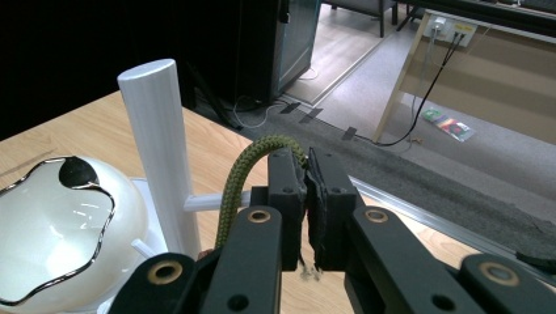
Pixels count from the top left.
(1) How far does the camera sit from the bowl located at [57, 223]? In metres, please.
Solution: 0.291
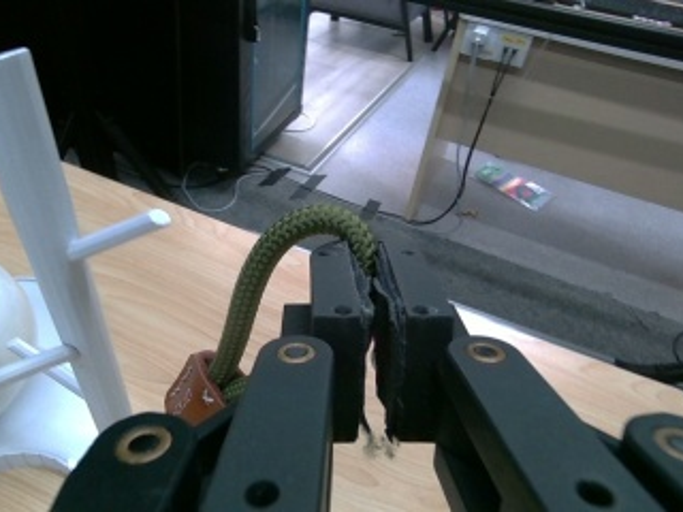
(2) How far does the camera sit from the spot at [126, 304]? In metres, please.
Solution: 0.397
